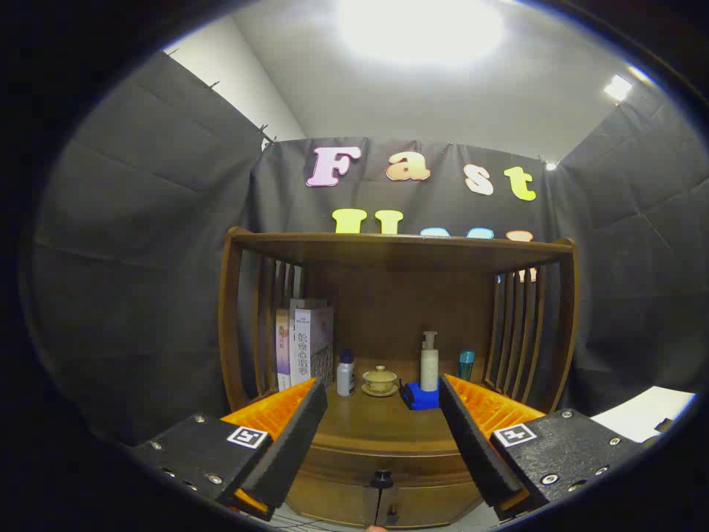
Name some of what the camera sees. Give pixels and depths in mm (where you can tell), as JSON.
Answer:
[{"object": "pump bottle", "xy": [430, 361], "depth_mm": 507}, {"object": "teal bottle", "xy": [465, 365], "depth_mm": 478}, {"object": "brown wooden cabinet", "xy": [396, 258]}, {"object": "small dark knob", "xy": [382, 479]}, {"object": "countertop stand upright books", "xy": [304, 343], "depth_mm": 435}, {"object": "small white bottle", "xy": [344, 375], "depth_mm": 485}]

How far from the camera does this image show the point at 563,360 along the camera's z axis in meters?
0.234

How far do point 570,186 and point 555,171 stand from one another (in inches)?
8.83

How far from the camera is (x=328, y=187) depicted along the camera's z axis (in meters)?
1.218

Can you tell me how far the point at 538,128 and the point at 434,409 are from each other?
107.24 inches

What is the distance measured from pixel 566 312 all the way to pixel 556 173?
4.795 ft

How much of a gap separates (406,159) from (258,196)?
2.767ft

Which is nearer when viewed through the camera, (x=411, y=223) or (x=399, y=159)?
(x=411, y=223)

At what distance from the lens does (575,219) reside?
871mm

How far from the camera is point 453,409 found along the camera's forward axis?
98 millimetres

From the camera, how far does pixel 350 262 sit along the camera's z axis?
0.563 meters

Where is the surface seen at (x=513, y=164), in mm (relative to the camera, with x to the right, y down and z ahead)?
(999, -779, 1183)

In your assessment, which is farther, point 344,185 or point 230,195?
point 344,185

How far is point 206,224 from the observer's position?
900mm

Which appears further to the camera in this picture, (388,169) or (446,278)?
(388,169)

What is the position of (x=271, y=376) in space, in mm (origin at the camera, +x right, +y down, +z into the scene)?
(-189, 272, 457)

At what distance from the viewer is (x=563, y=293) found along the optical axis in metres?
0.274

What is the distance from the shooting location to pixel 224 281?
33.5cm
